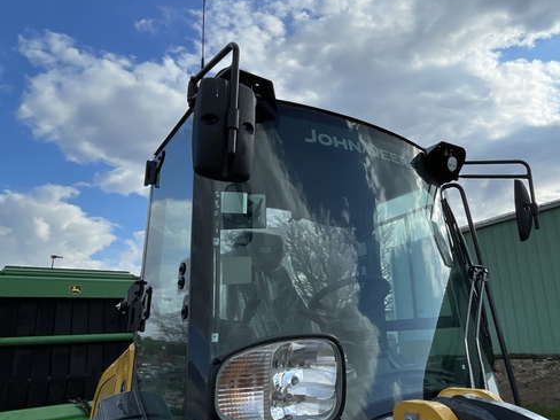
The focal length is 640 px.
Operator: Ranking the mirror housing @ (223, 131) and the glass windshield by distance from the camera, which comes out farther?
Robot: glass windshield
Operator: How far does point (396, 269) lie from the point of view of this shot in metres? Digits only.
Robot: 2.84
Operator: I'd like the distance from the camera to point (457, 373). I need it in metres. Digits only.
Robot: 2.74
